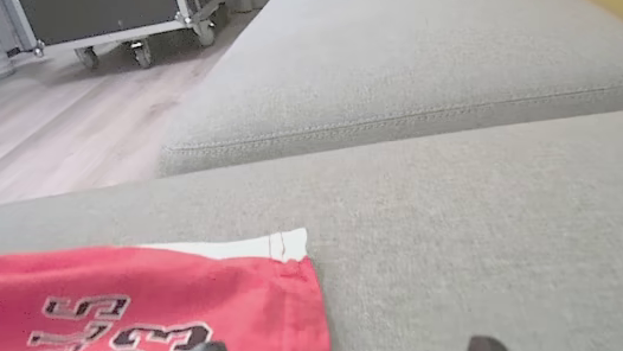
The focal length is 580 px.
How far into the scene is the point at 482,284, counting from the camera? ~0.225m
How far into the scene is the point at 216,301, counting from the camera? ~0.200m
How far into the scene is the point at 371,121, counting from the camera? ~0.585m
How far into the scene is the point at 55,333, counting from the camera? ~0.188m
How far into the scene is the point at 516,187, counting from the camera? ~0.296m
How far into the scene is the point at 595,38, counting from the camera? ~0.636m
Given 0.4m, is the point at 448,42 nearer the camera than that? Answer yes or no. No
